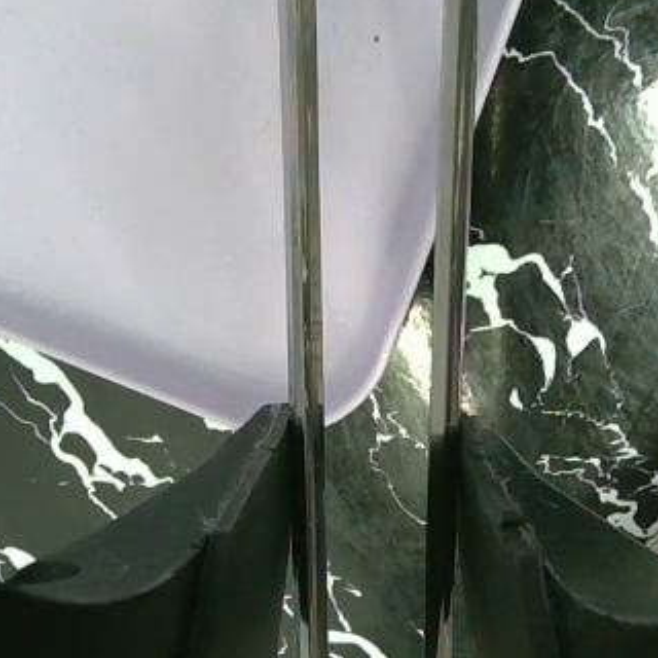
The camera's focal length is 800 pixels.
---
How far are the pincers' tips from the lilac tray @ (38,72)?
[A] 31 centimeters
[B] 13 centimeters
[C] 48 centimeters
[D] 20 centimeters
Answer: B
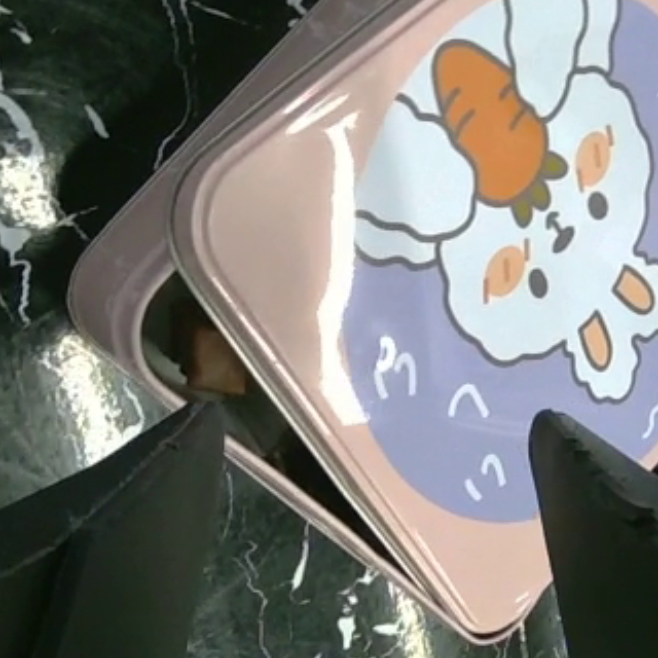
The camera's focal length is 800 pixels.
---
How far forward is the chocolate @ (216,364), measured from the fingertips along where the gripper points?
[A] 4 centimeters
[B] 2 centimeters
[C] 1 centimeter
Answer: A
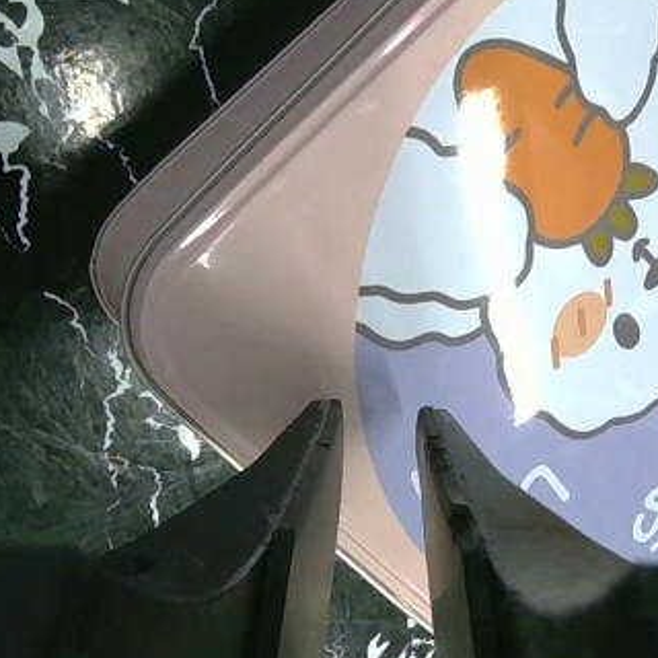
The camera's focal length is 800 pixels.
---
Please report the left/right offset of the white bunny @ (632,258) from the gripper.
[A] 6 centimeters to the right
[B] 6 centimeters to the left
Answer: A
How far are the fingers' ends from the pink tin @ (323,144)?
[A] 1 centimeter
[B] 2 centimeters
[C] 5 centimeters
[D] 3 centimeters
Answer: C
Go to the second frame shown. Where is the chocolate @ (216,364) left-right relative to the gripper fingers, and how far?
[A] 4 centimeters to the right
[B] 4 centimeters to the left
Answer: B
